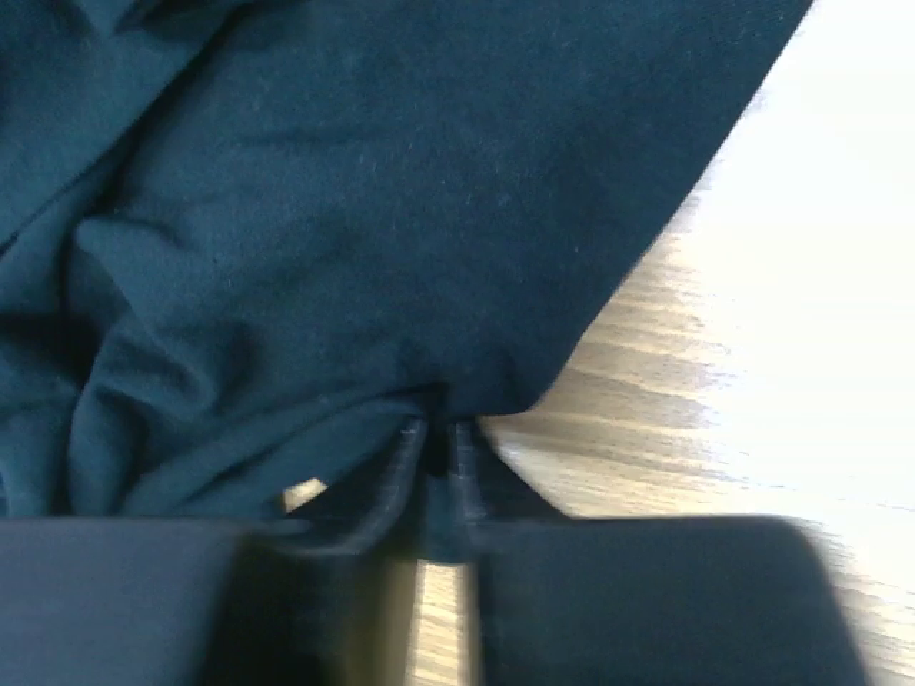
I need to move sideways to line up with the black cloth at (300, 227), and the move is 3.5cm left.
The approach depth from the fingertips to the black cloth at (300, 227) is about 3.3cm.
